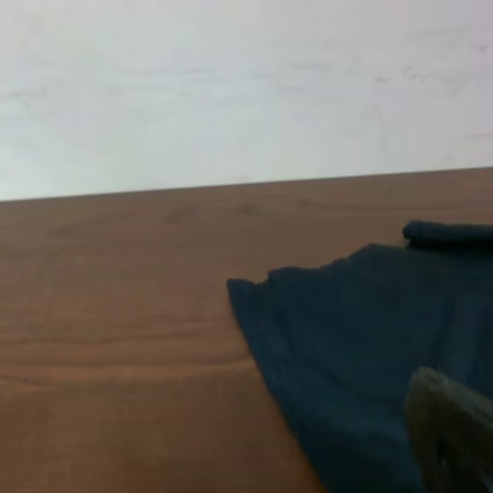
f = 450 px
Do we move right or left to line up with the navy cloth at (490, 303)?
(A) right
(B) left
(A)
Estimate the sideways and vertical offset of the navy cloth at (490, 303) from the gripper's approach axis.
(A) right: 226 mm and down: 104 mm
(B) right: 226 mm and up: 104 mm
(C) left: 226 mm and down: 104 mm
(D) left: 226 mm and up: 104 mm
(A)
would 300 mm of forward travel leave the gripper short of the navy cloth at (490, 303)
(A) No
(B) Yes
(A)
